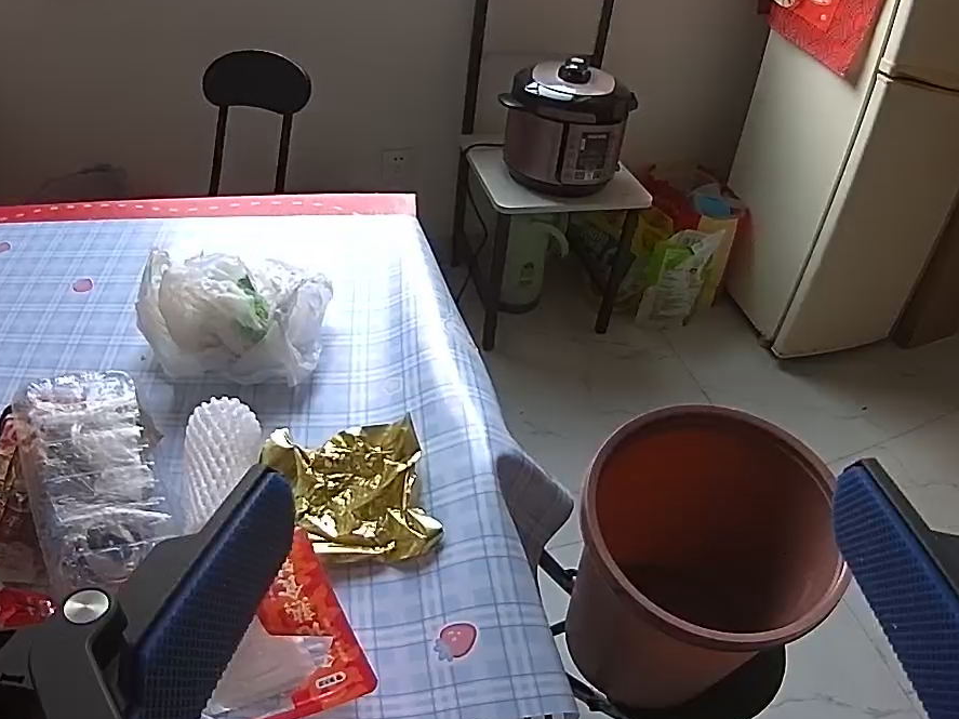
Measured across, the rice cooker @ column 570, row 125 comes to 0.9 feet.
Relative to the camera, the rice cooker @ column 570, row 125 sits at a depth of 4.6 feet.
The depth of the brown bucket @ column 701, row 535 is 2.3 feet.
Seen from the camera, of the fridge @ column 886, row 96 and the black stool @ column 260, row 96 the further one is the fridge.
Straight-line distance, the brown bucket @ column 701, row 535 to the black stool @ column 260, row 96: 3.5 feet.
